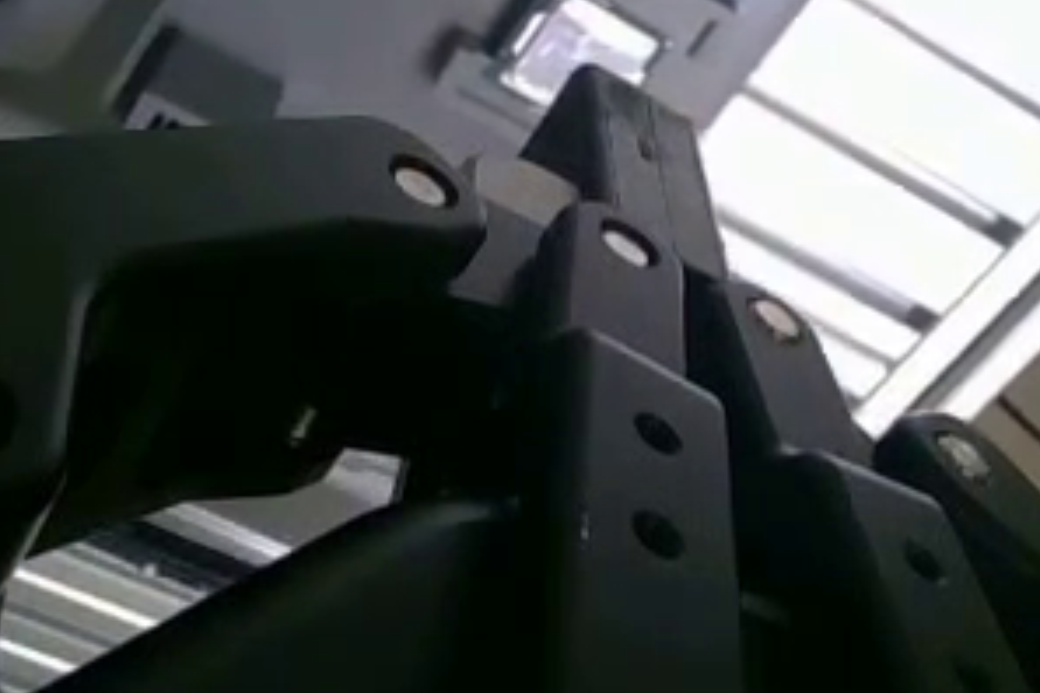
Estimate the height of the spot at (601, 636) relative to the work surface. The spot at (601, 636) is 30.1 centimeters above the work surface.
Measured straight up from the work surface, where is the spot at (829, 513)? Measured up from the work surface, the spot at (829, 513) is at 28.2 centimeters.
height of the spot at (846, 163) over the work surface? The spot at (846, 163) is 0.0 centimeters above the work surface.
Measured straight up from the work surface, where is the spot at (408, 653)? The spot at (408, 653) is 29.9 centimeters above the work surface.
